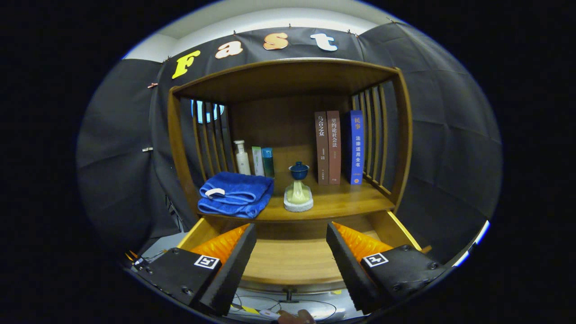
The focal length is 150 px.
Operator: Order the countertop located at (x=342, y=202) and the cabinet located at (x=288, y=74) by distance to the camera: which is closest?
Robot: I'd say the cabinet.
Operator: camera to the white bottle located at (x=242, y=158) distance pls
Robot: About 52.6 cm from the camera.
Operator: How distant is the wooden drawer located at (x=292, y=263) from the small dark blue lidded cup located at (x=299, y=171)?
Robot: Just about 34.4 cm.
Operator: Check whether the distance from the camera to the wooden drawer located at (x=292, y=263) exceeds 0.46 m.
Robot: nope
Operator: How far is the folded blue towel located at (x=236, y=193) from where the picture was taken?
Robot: Estimated at 34.6 cm.
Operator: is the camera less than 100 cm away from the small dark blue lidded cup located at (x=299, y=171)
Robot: yep
